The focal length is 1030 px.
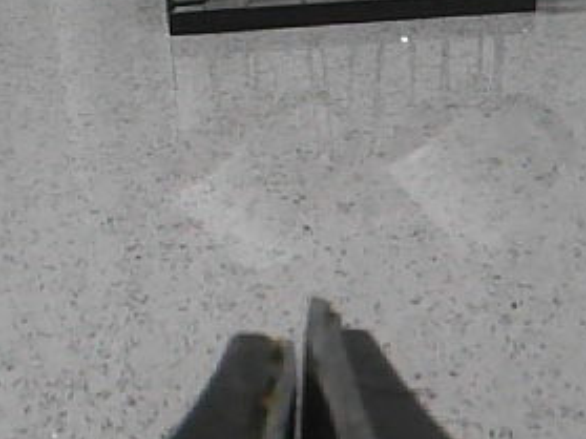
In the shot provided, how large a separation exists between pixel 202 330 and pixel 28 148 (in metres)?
0.17

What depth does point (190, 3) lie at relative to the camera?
25.16 inches

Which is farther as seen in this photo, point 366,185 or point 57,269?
point 366,185

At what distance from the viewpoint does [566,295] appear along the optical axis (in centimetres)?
35.0

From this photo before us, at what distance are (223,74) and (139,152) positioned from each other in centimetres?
10.0

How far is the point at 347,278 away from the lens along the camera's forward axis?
0.36 meters

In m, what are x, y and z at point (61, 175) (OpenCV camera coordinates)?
(-0.100, -0.019, 0.445)

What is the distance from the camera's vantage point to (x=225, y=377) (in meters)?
0.11

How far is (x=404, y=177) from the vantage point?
43.2 cm

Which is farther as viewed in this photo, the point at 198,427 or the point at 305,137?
the point at 305,137

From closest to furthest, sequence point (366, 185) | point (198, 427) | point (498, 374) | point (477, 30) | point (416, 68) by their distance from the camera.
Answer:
point (198, 427), point (498, 374), point (366, 185), point (416, 68), point (477, 30)

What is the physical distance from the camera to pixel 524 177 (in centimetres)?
42.8

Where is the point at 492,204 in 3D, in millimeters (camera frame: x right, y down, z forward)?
(79, -6, 408)

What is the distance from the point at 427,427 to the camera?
95 millimetres

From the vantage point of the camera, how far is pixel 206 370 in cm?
32.2

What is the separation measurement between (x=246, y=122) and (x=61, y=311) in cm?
16.6

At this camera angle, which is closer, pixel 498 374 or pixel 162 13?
pixel 498 374

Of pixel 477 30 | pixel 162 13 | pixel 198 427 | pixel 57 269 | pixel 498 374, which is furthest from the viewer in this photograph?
pixel 162 13

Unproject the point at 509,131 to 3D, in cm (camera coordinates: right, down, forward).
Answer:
(9.9, -4.0, 46.8)

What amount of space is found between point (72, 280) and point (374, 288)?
0.354 feet

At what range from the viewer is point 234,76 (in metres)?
0.54

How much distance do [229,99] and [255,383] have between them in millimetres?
415

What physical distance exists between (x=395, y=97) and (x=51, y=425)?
266 mm
